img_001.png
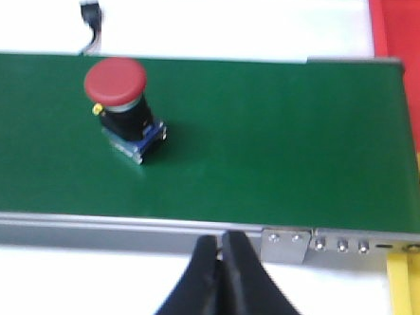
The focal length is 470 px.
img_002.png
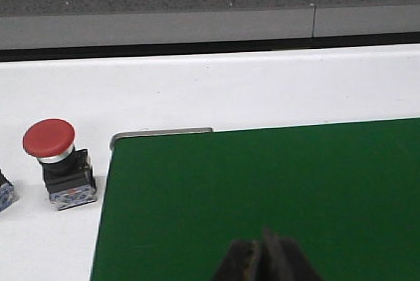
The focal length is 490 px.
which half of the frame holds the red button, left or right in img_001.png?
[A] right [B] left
B
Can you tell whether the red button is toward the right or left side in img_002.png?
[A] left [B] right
A
